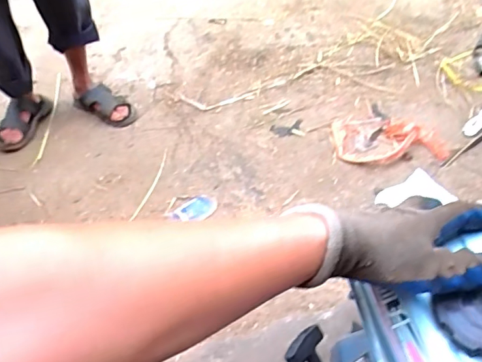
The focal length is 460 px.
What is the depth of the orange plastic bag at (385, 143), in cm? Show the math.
Edge pixels: (331, 140), (443, 141)
Physical size: about 29.4 cm
Size in the image = sqrt((443 - 331)^2 + (141 - 140)^2) = 112 px
Depth = focal length * physical size / size in the image = 460 * 29.4 / 112 = 120.8 cm
